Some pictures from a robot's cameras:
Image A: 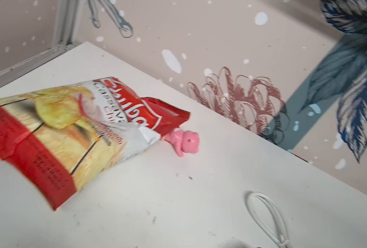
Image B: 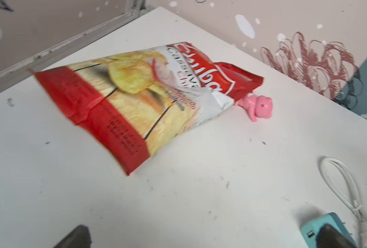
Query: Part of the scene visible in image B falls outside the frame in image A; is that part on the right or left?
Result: left
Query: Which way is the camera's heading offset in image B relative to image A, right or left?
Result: left
